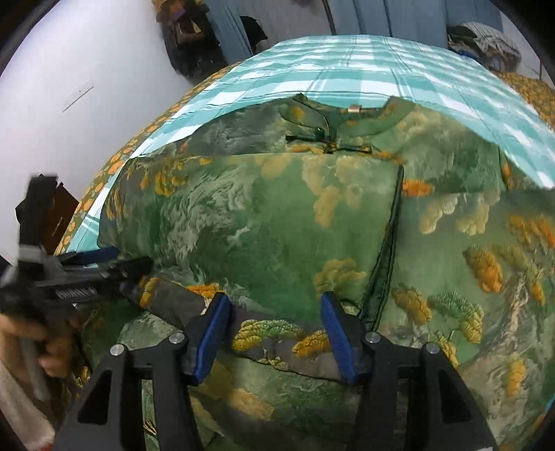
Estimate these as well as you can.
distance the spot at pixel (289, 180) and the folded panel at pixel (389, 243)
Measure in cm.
7 cm.

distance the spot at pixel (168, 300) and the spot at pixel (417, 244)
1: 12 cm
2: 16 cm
2

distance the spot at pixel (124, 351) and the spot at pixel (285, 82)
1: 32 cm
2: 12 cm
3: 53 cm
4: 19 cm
3

